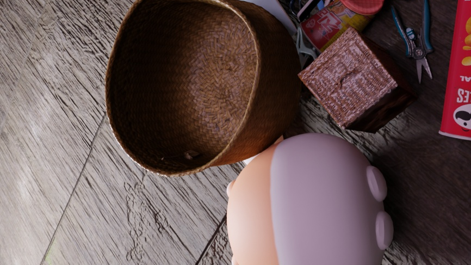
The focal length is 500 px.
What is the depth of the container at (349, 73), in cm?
80.8
